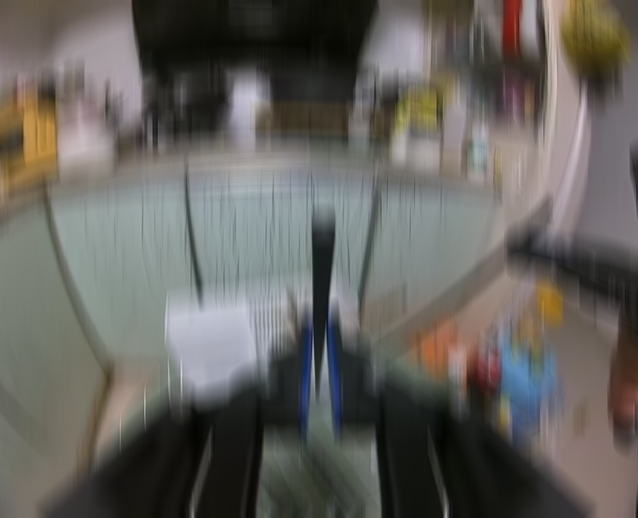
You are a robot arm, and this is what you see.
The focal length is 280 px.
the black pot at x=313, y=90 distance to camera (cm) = 70.0
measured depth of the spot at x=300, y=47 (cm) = 82.2
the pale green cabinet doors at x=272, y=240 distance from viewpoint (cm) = 66.1
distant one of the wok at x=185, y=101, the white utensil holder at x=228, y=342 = wok
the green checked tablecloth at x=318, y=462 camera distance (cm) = 30.8
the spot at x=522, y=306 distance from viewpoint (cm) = 72.1
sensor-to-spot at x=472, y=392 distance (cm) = 63.5
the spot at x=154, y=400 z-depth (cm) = 35.1
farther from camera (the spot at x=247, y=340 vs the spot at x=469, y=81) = spot at x=469, y=81
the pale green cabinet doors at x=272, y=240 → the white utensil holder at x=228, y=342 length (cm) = 38.7
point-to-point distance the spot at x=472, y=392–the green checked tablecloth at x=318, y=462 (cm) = 56.3
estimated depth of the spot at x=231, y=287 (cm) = 69.9
